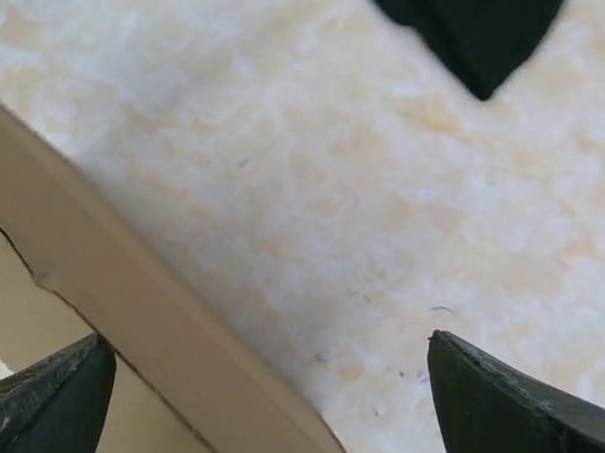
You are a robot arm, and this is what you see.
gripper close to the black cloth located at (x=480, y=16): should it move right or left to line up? right
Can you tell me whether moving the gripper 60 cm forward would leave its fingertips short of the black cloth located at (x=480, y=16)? no
